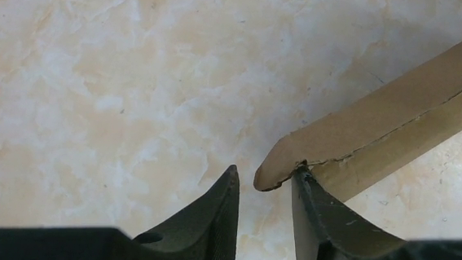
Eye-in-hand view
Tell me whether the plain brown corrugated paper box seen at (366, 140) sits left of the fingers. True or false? False.
